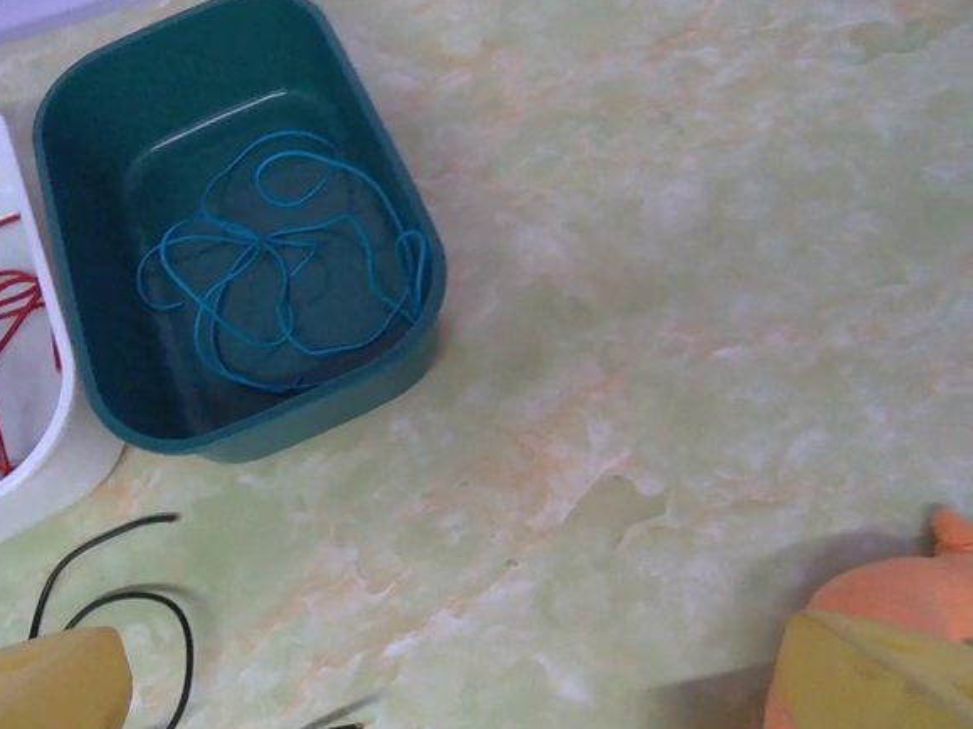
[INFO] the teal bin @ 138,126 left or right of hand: left
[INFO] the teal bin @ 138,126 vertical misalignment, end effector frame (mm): up: 57
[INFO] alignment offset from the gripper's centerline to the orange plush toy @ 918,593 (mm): right: 171, down: 90
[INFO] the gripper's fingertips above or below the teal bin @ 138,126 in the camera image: below
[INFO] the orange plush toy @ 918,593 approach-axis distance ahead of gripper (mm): 114
